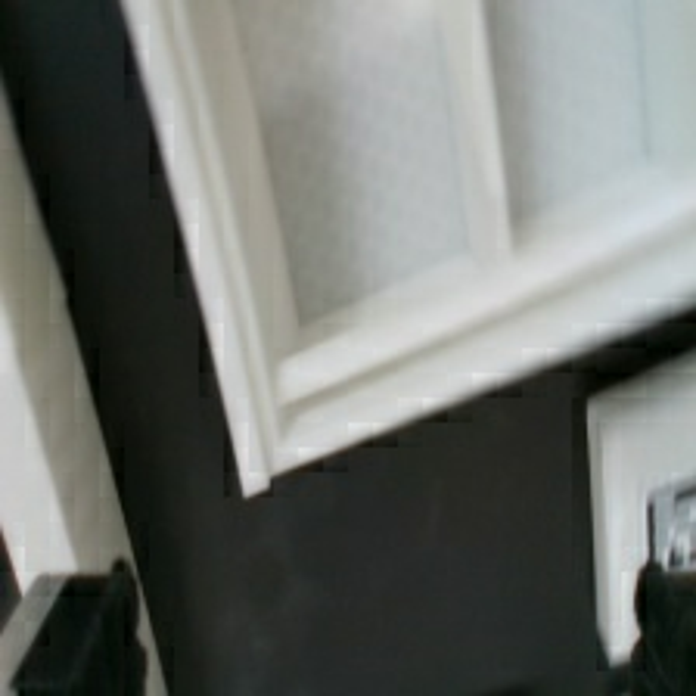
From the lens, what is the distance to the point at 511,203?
17.0cm

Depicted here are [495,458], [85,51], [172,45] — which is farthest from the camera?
[495,458]

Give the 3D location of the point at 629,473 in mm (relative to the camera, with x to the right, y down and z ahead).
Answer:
(98, 26, 175)

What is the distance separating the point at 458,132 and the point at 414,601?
0.105m

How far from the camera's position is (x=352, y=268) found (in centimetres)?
17.3

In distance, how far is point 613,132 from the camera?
0.166 meters

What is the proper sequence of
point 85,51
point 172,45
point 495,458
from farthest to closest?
point 495,458
point 85,51
point 172,45

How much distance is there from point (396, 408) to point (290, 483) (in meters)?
0.080

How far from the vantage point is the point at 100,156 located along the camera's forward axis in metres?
0.165

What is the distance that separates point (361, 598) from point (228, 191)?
118 millimetres

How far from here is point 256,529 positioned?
192 mm

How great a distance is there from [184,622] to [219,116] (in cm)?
12.9

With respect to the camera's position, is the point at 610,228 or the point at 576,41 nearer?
the point at 610,228

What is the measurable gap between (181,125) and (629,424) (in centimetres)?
15.5

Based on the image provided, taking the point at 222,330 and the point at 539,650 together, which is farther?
the point at 539,650

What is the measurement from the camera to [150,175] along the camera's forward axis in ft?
0.547

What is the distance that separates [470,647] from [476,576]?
0.063ft

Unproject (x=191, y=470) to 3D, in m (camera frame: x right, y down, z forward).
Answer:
(-0.062, 0.027, 0.187)

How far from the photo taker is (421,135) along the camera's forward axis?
0.165 m

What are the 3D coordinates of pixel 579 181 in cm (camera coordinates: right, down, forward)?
(7.8, -3.1, 16.9)

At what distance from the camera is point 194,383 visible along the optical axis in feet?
0.593

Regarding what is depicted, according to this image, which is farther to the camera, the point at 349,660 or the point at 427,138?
the point at 349,660

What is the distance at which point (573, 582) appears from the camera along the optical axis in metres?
0.198
